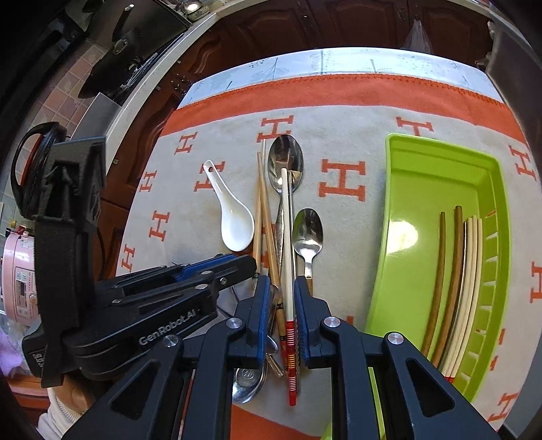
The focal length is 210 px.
What's the z-distance of the green tray at (423, 176) from the camera? Measure in centimetres. Roughly is fine. 16cm
What's the z-distance of point (165, 346) from the camera? Measure in centimetres. Roughly is fine. 6cm
What's the z-distance of point (328, 198) from the camera? Measure in centimetres. Roughly is fine. 19cm
What's the z-distance of point (224, 102) from the camera? Measure in centimetres. Roughly is fine. 30cm
